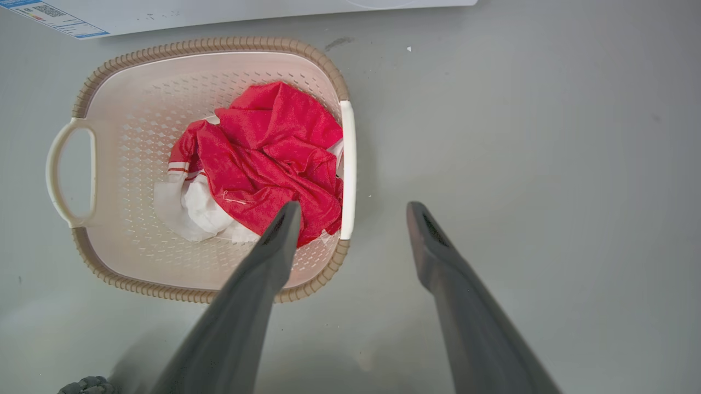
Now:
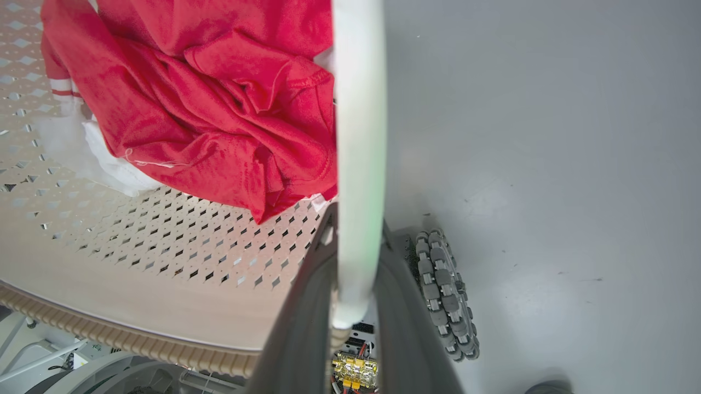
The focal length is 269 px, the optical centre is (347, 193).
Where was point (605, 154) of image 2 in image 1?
[618, 308]
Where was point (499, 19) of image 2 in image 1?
[468, 182]
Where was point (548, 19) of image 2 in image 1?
[517, 180]
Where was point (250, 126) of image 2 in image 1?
moved
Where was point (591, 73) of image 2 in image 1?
[575, 226]
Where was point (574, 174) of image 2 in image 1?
[591, 335]
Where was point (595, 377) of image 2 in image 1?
out of view
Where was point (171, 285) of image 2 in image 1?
out of view
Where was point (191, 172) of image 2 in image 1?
moved
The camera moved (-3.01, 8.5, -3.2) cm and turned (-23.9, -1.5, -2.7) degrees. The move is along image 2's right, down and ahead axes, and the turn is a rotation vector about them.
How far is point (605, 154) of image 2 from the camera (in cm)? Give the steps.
In image 1: (618, 308)
Lens distortion: too large to triangulate
Estimated depth ≈ 40.5 cm
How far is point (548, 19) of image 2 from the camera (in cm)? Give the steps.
In image 1: (517, 180)
Lens distortion: too large to triangulate
Estimated depth ≈ 35.0 cm
